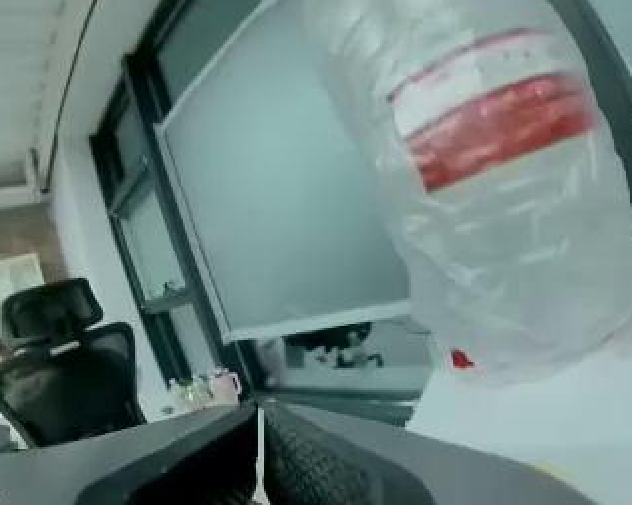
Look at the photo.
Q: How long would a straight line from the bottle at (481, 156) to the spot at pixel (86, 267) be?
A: ~252.0 cm
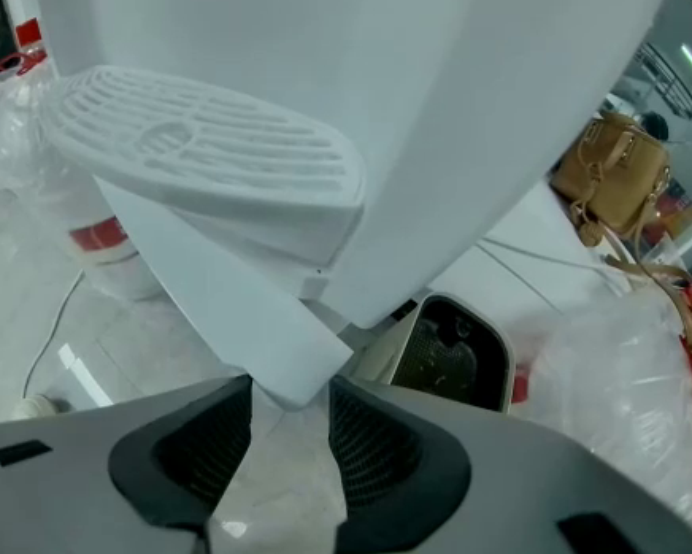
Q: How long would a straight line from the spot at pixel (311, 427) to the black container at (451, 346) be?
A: ~29.0 cm
